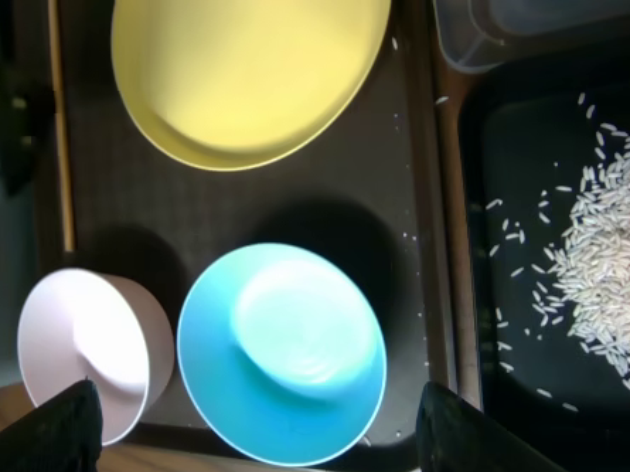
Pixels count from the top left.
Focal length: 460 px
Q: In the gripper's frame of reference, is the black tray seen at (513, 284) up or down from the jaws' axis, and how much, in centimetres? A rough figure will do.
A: The up/down move of the end effector in its own frame that lines it up with the black tray seen at (513, 284) is 4 centimetres down.
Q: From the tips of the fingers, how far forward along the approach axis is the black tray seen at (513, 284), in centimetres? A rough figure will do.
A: 14 centimetres in the pointing direction.
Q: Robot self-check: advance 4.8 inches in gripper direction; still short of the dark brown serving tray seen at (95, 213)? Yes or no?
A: yes
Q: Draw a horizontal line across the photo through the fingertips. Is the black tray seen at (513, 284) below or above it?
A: In the photo, the black tray seen at (513, 284) is above the fingertips.
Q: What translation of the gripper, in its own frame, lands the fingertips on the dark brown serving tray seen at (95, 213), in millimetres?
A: Move the gripper 123 millimetres left, 47 millimetres down and 261 millimetres forward.
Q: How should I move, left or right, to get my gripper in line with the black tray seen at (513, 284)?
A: For the black tray seen at (513, 284), it's right.
